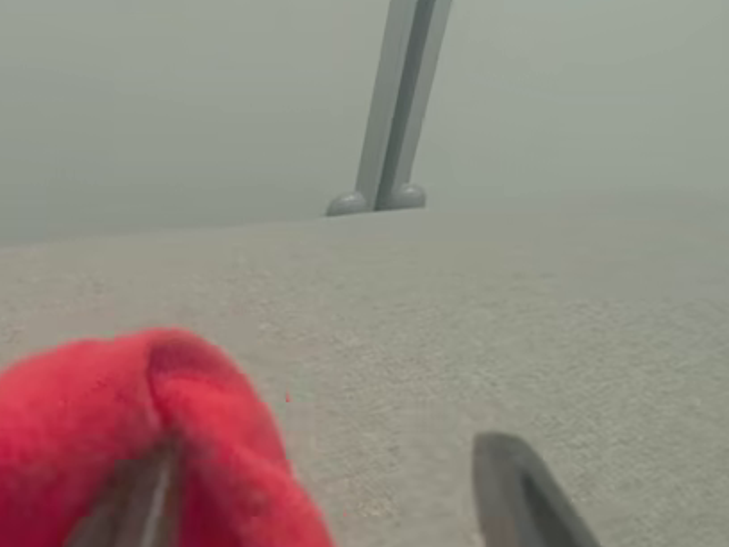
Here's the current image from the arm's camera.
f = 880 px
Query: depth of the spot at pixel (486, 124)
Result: Close to 85 cm.
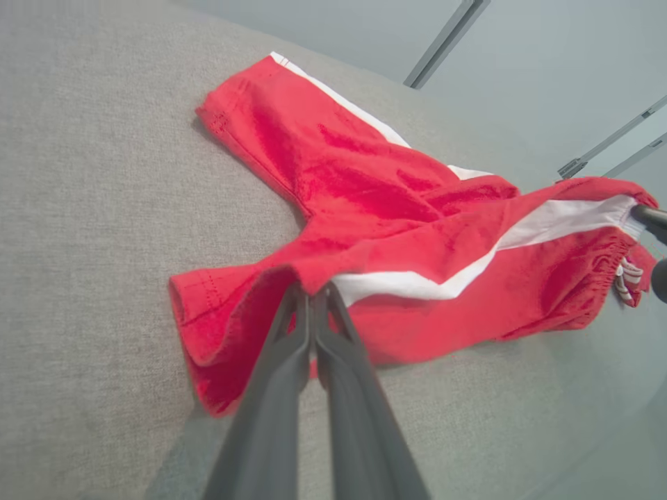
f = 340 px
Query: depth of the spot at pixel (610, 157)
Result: Close to 131 cm.
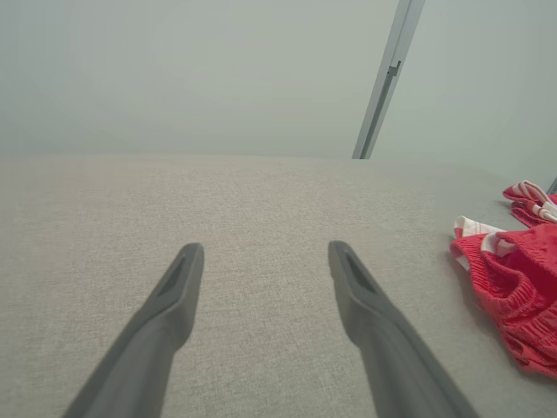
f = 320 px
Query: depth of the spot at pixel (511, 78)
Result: Close to 90 cm.
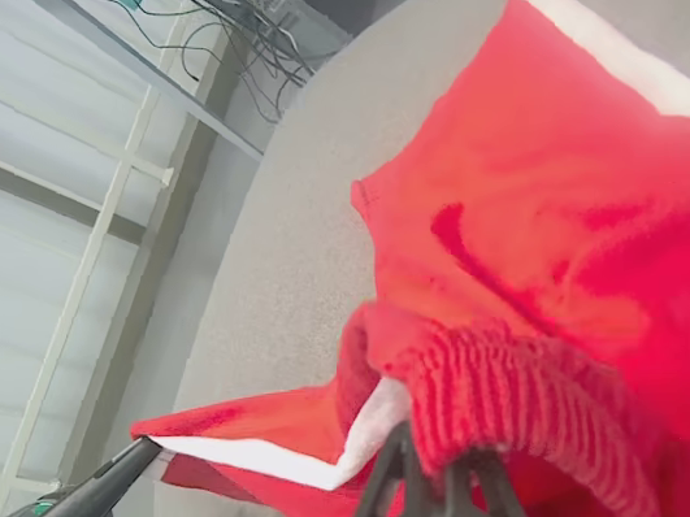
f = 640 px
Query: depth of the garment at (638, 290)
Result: Close to 17 cm.
